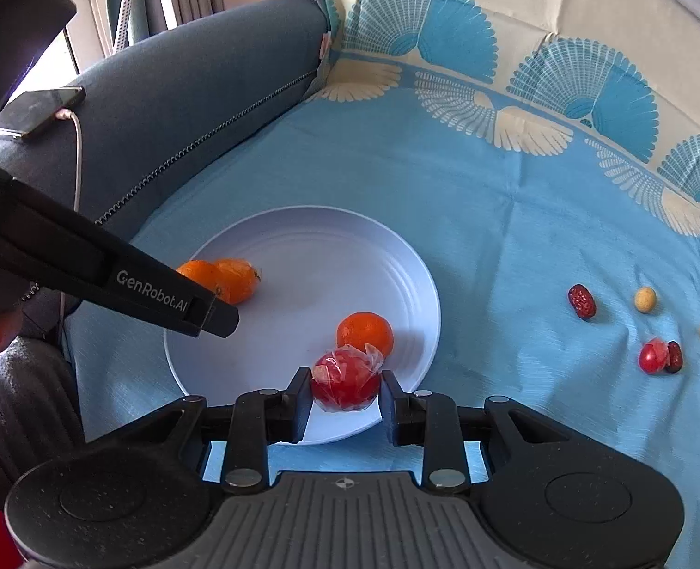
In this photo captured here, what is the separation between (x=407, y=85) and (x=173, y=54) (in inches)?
14.22

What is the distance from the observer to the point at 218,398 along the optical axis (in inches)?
7.80

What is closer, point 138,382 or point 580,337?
point 138,382

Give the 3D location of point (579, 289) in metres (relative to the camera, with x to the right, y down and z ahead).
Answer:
(0.197, 0.003, 0.250)

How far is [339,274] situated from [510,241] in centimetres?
16.6

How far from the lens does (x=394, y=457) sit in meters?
0.188

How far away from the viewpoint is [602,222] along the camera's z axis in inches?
12.39

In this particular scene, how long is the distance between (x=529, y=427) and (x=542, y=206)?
32.3 cm

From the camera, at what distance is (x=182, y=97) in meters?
0.296

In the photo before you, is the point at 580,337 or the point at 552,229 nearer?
the point at 580,337

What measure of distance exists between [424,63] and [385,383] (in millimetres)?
526

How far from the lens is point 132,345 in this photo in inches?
8.74

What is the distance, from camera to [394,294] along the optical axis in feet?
0.819

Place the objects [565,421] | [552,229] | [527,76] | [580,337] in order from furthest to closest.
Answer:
[527,76], [552,229], [580,337], [565,421]

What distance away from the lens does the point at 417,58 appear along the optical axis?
458 mm

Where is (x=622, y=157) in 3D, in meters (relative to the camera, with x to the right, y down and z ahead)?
(0.425, -0.202, 0.389)

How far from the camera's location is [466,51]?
1.382 feet

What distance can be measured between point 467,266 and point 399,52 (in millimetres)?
399

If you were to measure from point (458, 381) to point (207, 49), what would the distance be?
1.400ft

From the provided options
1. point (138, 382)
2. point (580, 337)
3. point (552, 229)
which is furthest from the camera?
point (552, 229)

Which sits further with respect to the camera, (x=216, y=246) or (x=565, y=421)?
(x=216, y=246)

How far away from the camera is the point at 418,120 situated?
1.402 feet

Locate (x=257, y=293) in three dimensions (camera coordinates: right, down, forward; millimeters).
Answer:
(-69, 7, 251)
